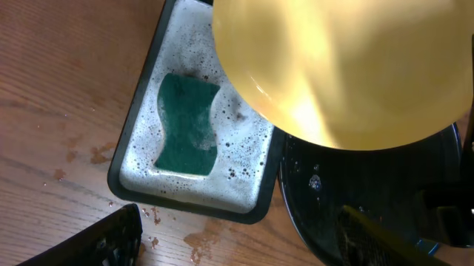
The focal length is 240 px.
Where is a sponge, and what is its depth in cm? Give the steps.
Location: (187, 126)
Opposite edges: (186, 173), (189, 76)
Size in pixels = sqrt((189 - 186)^2 + (173 - 76)^2) = 97 px
Real size ≈ 11.4 cm
Distance = focal length * real size / size in pixels = 240 * 11.4 / 97 = 28.2 cm
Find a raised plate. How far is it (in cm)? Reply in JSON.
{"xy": [348, 66], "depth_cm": 18.3}
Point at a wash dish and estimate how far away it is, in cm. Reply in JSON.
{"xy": [137, 148], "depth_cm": 28.4}
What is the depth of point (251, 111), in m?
0.329
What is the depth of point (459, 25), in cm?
15.0
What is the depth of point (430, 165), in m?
0.421
